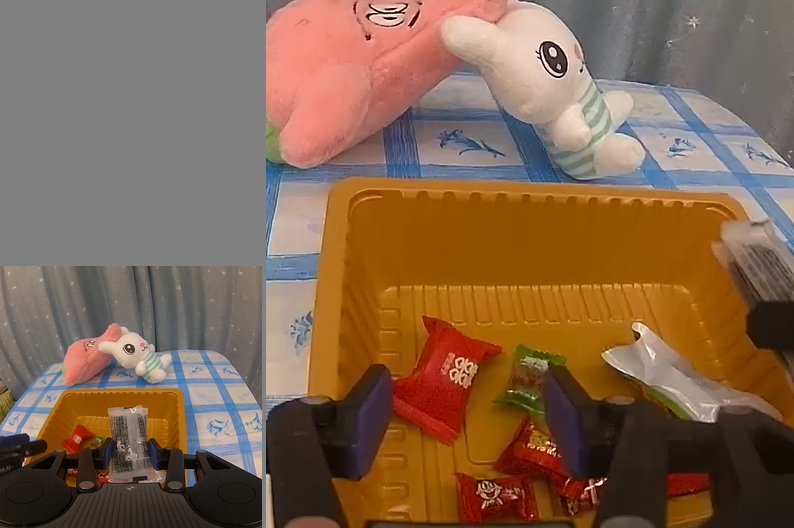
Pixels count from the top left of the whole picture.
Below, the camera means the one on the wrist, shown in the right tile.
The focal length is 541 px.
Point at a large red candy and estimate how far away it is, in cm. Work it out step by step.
Pixel: (446, 374)
Edges: (419, 427), (462, 334)
Size in the image = √((462 − 419)² + (427 − 334)²) = 102 px
Physical size ≈ 5.4 cm
Distance from the camera = focal length × physical size / size in the image = 541 × 5.4 / 102 = 28.6 cm
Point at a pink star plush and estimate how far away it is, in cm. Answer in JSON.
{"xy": [356, 78], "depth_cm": 36.7}
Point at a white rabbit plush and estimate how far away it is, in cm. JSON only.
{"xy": [558, 78], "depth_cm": 38.3}
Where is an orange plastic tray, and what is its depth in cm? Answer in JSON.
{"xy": [529, 193], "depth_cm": 31.6}
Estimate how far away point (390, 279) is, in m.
0.330
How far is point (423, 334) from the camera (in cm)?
31.0
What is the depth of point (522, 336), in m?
0.320
